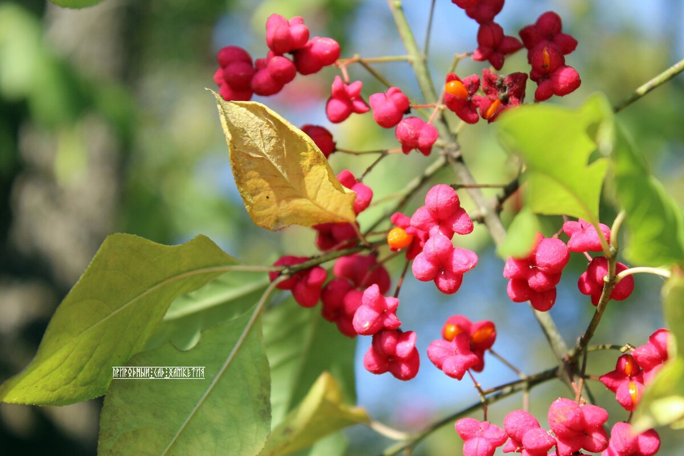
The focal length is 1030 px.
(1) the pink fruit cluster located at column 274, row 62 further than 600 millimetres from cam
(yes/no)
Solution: no
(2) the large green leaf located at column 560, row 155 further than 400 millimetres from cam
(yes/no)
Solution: no
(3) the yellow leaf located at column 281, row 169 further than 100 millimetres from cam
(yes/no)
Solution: yes
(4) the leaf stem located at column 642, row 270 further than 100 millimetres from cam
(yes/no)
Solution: yes
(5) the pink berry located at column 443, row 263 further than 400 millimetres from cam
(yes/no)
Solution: no
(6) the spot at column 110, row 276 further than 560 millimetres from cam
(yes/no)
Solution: no
